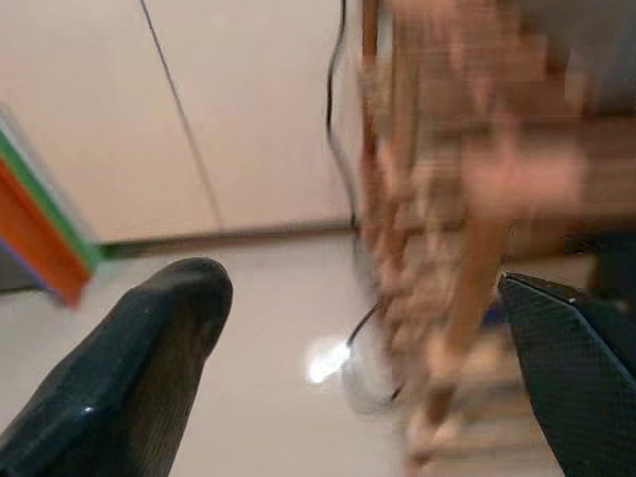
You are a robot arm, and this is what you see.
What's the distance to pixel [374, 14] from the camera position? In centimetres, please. 55.6 centimetres
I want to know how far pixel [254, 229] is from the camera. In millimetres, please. 955 millimetres
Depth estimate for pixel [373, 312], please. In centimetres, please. 81.4 centimetres
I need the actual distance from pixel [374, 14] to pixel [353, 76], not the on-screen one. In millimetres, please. 115 millimetres
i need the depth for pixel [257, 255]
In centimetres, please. 91.7 centimetres
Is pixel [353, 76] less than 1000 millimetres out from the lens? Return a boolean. true
